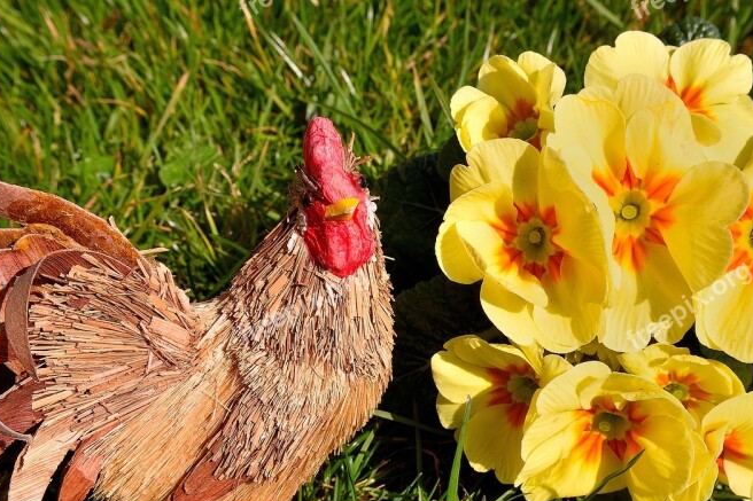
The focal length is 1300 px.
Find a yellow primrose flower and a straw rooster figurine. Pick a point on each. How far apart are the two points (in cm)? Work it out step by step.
Yellow primrose flower: pixel (649, 206), depth ≈ 31.1 cm
Straw rooster figurine: pixel (169, 358), depth ≈ 32.4 cm
Offset across the image ≈ 12.2 cm
Depth offset = 32.4 − 31.1 = 1.3 cm
Distance = √(offset across the image² + depth offset²) = √(12.2² + 1.3²) = 12.3 cm
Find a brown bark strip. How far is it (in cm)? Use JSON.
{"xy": [39, 213], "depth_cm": 32.8}
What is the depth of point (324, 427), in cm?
33.0
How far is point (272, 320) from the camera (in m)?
0.32
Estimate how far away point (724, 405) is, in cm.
31.1
